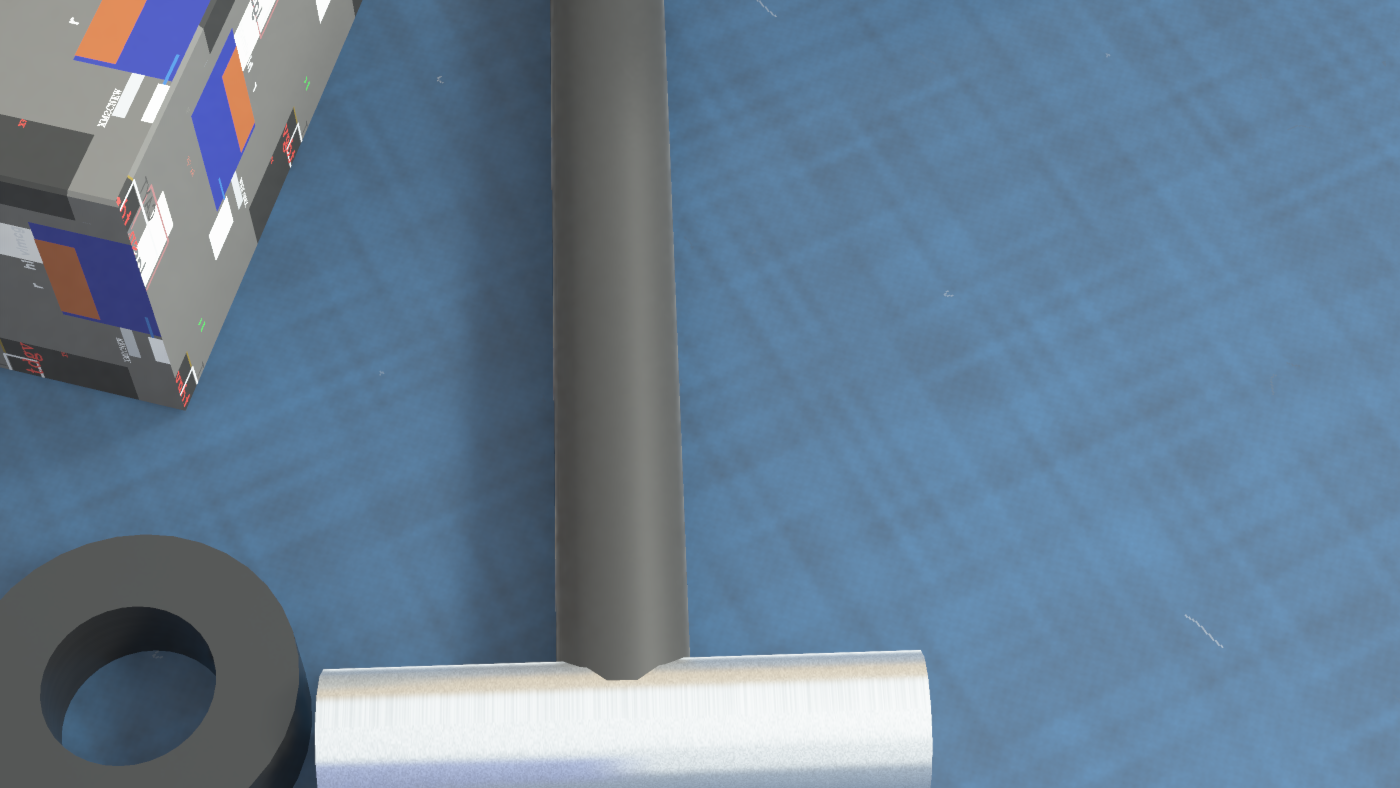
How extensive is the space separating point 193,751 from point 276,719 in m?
0.016

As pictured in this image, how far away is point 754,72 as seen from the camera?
1.846 feet

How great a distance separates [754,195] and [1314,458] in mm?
130

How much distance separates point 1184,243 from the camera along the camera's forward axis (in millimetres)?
539

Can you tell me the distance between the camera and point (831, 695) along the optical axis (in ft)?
1.494

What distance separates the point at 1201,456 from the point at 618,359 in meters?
0.120

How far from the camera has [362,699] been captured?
0.455m

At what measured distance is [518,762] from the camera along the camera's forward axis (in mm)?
452

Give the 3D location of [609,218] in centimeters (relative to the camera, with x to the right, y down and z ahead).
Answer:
(-1.8, -3.5, 51.1)

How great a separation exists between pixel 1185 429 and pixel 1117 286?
0.037 meters

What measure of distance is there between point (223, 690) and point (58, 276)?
86mm

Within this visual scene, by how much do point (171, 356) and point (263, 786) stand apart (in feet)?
0.301

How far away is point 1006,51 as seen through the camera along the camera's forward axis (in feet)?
1.857

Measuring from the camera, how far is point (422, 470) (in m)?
0.509

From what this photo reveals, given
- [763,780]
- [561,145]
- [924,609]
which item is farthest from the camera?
[561,145]

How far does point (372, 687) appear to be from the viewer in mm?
457

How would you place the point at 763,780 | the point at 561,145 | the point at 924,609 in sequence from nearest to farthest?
the point at 763,780 < the point at 924,609 < the point at 561,145

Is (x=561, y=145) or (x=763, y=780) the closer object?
(x=763, y=780)

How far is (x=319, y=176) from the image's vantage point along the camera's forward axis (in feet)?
1.795

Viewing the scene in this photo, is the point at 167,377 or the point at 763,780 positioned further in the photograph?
the point at 167,377

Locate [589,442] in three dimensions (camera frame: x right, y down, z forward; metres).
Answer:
(-0.021, 0.009, 0.485)

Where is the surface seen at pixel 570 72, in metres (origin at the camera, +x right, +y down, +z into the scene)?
(-0.027, -0.068, 0.533)
